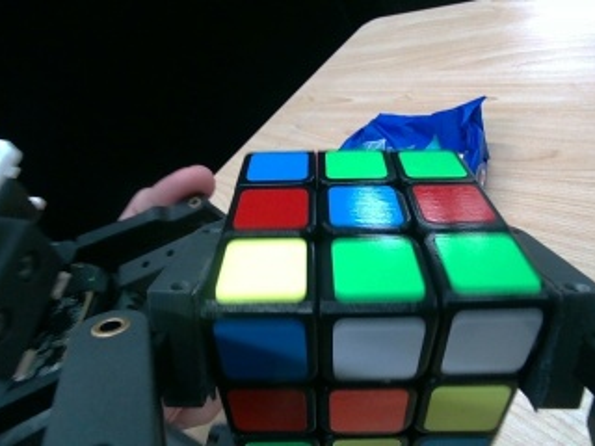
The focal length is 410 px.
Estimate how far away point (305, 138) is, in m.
0.473
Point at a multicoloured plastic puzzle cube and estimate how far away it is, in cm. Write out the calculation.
Pixel: (376, 301)
Edge pixels: (205, 298), (545, 298)
Apparent size = 545 − 205 = 340 px
Physical size ≈ 5.7 cm
Distance from the camera = focal length × physical size ÷ apparent size = 410 × 5.7 ÷ 340 = 6.9 cm
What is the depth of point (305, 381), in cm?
7.5
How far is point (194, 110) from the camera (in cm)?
102.7
